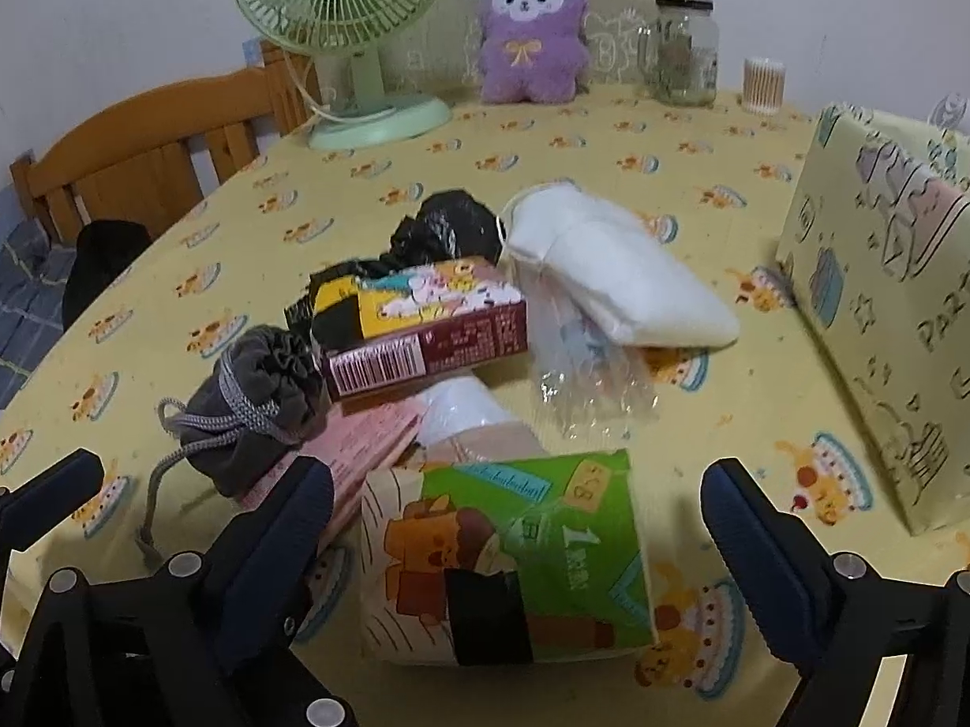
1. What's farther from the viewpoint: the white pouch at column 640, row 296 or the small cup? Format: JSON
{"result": "small cup"}
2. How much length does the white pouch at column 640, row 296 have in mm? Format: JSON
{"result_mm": 101}
